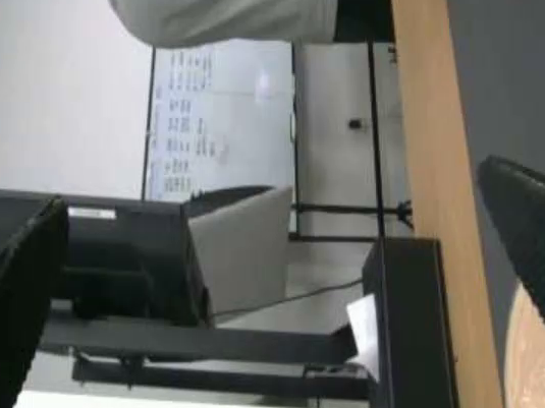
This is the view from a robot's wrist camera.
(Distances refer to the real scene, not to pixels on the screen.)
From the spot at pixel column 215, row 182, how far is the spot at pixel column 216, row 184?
0.01 metres

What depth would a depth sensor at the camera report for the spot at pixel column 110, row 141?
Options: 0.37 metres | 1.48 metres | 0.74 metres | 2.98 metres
2.98 metres

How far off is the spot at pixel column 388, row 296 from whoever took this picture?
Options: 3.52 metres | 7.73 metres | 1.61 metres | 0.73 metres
0.73 metres

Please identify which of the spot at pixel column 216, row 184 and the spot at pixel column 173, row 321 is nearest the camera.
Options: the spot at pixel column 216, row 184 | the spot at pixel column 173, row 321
the spot at pixel column 173, row 321

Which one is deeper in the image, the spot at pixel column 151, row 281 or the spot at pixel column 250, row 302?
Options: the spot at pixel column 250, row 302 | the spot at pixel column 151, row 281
the spot at pixel column 250, row 302

